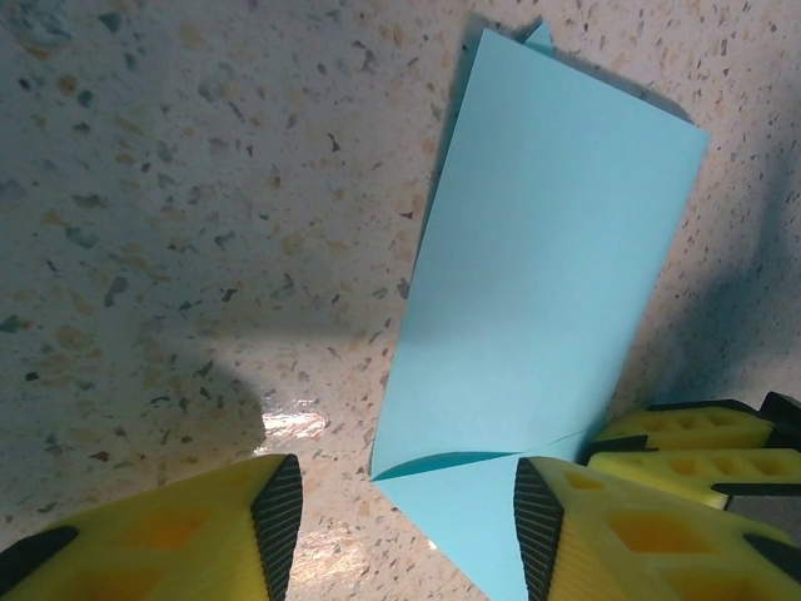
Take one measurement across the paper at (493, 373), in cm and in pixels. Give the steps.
Physical size ≈ 13.2 cm
Endpoints: (433, 540), (598, 82)
Apparent size = √((598 - 433)² + (540 - 82)²) = 487 px
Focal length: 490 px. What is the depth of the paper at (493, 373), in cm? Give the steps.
Distance = focal length · physical size / apparent size = 490 · 13.2 / 487 = 13.3 cm
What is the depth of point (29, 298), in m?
0.069
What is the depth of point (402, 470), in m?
0.125
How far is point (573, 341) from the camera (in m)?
0.149
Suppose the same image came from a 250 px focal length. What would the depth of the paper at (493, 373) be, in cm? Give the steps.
Distance = focal length · physical size / apparent size = 250 · 13.2 / 487 = 6.8 cm
